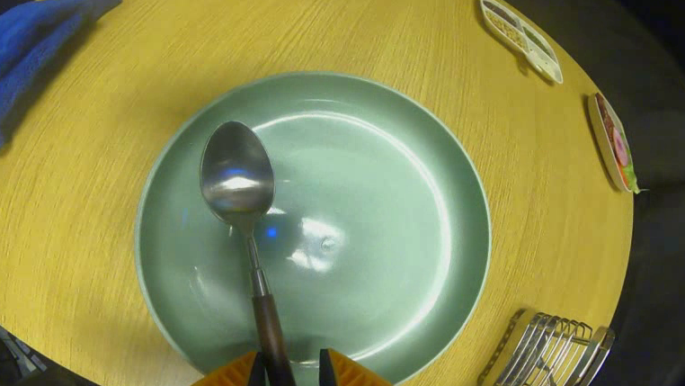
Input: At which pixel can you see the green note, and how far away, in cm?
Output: no green note in view
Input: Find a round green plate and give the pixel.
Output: column 399, row 175
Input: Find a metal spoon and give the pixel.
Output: column 238, row 180
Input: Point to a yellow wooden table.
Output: column 93, row 203
